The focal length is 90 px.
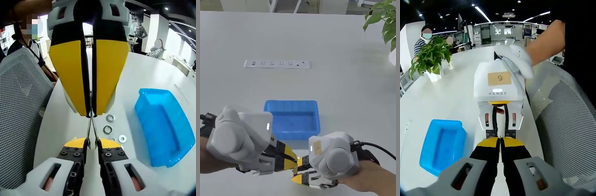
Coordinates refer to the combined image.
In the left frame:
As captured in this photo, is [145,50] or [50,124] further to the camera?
[145,50]

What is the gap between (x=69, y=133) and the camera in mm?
145

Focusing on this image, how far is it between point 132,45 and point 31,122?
2.44m

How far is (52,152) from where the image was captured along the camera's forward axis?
113 mm

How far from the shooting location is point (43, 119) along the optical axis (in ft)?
0.52

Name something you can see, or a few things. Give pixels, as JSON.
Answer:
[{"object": "blue rectangular plastic container", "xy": [164, 122]}]

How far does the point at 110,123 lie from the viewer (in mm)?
168

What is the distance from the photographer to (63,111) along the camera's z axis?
18.0 cm

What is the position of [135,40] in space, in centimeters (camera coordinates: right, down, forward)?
(94.8, -142.5, 165.3)

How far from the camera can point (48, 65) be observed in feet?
6.75

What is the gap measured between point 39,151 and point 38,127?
7.5 cm

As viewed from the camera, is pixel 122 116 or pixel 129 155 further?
pixel 122 116

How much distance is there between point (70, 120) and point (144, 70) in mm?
412

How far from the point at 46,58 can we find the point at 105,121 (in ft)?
11.29

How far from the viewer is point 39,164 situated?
9.1 centimetres

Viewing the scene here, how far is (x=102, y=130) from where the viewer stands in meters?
0.16

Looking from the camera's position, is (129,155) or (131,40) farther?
(131,40)

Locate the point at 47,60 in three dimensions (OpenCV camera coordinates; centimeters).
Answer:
(-167.5, -127.6, 234.9)
